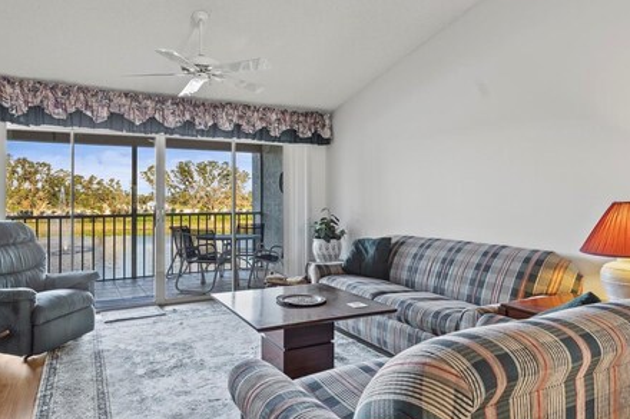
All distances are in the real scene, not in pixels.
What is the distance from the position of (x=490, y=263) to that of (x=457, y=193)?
0.82 meters

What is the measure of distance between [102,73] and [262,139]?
191 cm

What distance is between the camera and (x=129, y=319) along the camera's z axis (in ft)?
14.0

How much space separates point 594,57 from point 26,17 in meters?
4.00

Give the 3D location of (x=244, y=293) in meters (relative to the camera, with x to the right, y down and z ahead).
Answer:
(-0.48, 0.57, 2.99)

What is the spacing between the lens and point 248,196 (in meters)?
5.67

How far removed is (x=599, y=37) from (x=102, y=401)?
3.87 metres

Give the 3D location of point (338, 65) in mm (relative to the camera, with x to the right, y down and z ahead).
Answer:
(233, -1486, 4613)

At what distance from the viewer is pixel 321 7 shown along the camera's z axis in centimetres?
360

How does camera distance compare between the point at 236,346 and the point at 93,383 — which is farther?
the point at 236,346

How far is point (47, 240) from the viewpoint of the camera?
198 inches

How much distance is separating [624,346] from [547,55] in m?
2.86

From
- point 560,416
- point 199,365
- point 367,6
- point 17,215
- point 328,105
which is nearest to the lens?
point 560,416

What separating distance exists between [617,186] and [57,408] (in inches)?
143

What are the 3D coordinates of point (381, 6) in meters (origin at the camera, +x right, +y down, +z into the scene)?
(0.54, -1.66, 3.69)

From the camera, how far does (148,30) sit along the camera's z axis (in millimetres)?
3537

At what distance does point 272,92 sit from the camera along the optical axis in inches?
195

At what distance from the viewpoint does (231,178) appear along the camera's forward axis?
549 cm

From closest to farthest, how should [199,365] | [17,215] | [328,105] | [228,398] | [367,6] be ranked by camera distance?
[228,398], [199,365], [367,6], [17,215], [328,105]

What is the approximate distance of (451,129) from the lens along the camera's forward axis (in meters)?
4.11

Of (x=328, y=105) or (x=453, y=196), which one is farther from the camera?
(x=328, y=105)

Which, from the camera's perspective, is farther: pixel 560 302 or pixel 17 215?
pixel 17 215

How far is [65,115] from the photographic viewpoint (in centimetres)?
419
